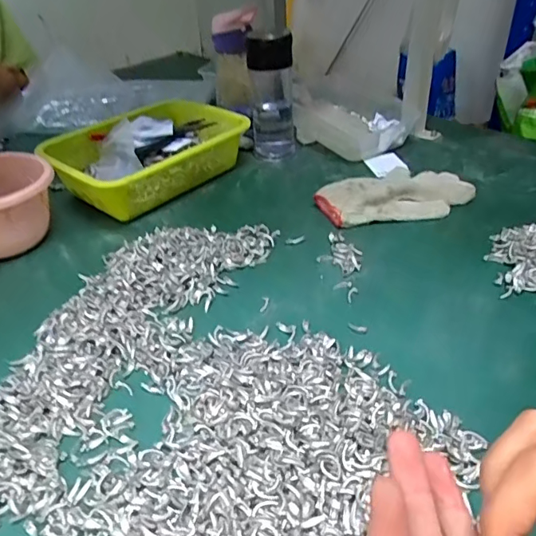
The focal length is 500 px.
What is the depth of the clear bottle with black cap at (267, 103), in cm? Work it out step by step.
Edges: (269, 33), (273, 160)
Actual span ≈ 19.4 cm
Span in pixels = √((273 - 269)² + (160 - 33)²) = 127 px
Distance from the camera = focal length · actual span / span in pixels = 500 · 19.4 / 127 = 76.4 cm
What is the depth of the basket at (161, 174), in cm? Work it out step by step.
Edges: (62, 184), (249, 121)
Actual span ≈ 28.8 cm
Span in pixels = √((249 - 62)² + (184 - 121)²) = 197 px
Distance from the camera = focal length · actual span / span in pixels = 500 · 28.8 / 197 = 73.1 cm
